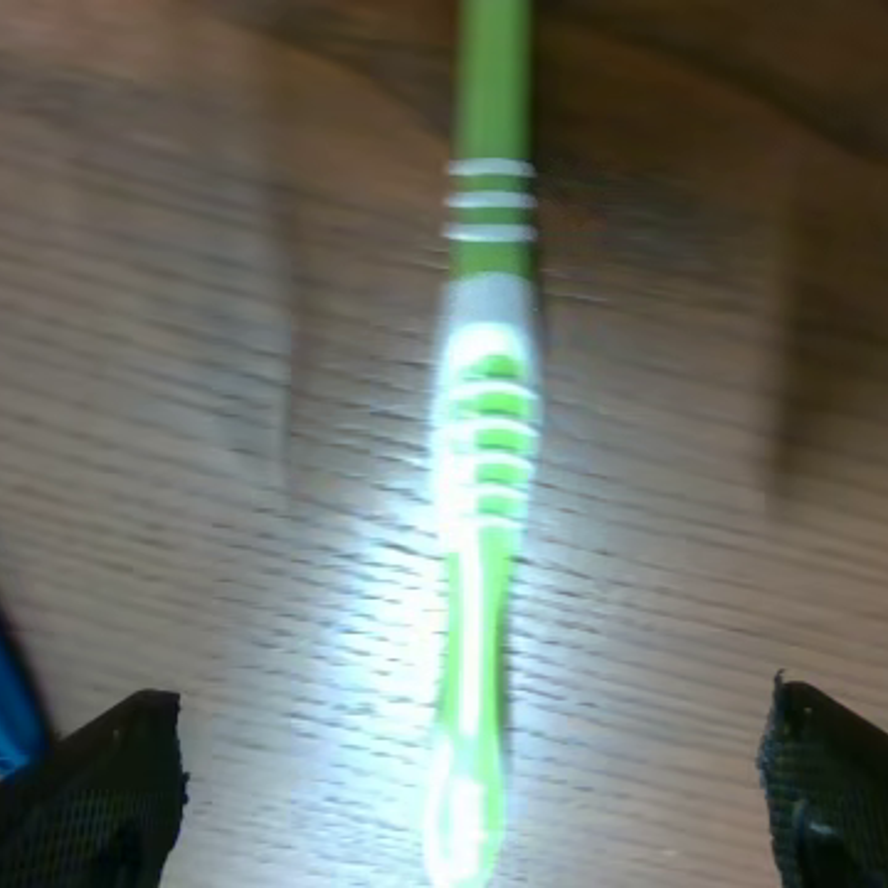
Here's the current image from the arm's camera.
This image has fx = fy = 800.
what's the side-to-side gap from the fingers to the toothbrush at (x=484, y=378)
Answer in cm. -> right 0.4 cm
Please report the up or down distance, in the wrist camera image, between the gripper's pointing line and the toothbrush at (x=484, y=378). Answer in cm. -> up 3.7 cm
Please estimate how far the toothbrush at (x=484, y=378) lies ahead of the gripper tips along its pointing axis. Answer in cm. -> 1.9 cm
